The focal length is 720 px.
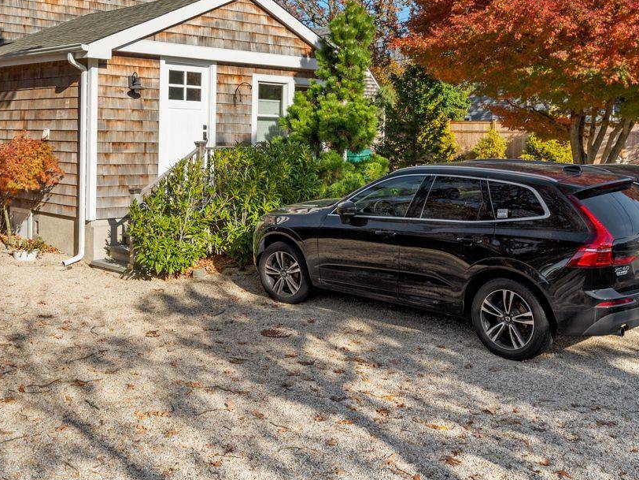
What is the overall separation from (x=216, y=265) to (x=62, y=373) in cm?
416

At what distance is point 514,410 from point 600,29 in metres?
6.79

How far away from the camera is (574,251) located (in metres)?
6.21

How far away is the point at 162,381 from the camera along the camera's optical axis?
596cm

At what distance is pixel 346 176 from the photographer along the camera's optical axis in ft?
38.7

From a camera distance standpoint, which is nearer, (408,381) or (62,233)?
(408,381)

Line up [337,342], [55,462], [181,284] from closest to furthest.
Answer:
[55,462]
[337,342]
[181,284]

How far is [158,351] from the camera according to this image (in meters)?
6.73

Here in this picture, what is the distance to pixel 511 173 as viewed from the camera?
22.2 ft

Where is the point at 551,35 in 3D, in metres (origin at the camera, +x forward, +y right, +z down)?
(10.53, 3.27, -2.96)

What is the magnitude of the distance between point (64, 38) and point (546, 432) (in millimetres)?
9849

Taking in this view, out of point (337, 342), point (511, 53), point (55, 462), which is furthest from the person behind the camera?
point (511, 53)

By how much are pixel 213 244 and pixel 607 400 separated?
5574mm

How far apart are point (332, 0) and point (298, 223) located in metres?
28.5

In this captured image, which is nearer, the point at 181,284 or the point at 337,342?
the point at 337,342

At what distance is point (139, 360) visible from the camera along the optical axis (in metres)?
6.47

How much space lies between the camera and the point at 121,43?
10.4m

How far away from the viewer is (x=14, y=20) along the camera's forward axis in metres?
13.6

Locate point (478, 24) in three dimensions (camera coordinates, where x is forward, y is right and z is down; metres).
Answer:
(10.84, 2.34, -3.26)

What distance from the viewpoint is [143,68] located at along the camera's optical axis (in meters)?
11.1

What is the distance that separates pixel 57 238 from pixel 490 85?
766cm

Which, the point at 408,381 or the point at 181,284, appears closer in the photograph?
the point at 408,381

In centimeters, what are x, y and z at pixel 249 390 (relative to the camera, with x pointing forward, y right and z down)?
(584, -57, 115)
